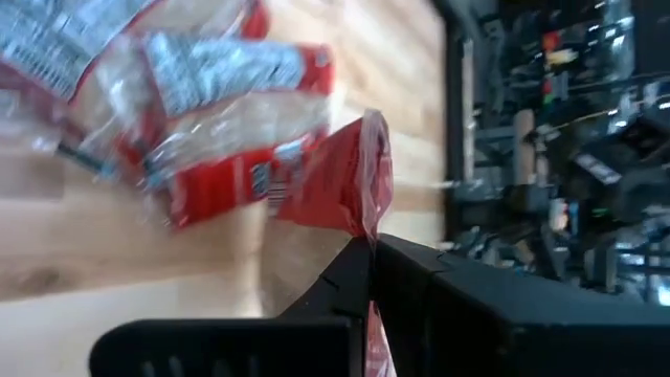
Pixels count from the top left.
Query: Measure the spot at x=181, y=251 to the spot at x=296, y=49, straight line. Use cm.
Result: Just about 16.2 cm.
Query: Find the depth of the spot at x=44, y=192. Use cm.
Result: Close to 15.6 cm.
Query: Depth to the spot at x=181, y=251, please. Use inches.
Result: 8.3 in or so.
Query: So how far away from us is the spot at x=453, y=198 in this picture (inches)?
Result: Maybe 24.7 in.
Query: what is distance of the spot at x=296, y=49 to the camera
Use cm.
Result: 24.9 cm.
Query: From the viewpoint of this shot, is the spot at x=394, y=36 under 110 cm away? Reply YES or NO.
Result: YES
